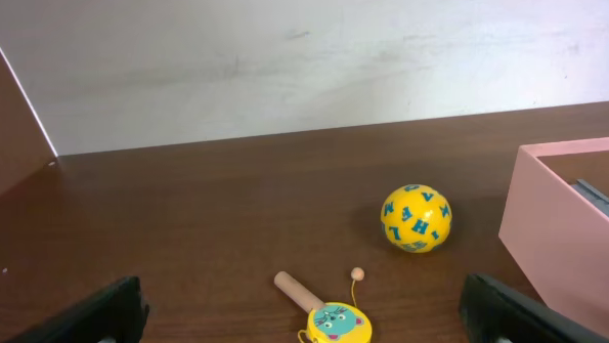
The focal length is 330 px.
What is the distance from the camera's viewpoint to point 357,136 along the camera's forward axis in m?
0.596

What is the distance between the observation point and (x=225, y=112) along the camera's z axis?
63.5 cm

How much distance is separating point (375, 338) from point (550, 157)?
208 mm

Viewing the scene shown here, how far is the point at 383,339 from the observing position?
262mm

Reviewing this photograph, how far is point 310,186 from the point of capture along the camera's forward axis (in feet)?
1.551

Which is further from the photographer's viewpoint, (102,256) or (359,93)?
(359,93)

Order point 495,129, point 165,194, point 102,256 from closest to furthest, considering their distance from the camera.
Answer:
point 102,256 < point 165,194 < point 495,129

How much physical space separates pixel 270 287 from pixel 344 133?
0.356 m

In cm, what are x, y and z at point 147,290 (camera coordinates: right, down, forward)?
(-16.2, 12.3, 34.2)

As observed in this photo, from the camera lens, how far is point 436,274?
310 millimetres

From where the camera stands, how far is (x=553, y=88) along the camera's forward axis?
592 millimetres

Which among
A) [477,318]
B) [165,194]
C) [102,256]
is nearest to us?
[477,318]

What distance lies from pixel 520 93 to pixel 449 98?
0.416 ft

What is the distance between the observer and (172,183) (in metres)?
0.529

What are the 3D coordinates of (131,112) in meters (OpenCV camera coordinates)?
(-0.334, -0.115, 0.642)

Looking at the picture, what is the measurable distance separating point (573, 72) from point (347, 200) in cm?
49.2

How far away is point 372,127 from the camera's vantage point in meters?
0.624

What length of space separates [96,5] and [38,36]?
130mm

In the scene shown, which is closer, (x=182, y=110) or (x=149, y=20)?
(x=149, y=20)

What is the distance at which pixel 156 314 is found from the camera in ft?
1.029

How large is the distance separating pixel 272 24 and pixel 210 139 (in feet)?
0.825

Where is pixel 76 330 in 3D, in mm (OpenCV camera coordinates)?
(-47, 33, 68)

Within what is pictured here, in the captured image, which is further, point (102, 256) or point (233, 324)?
point (102, 256)
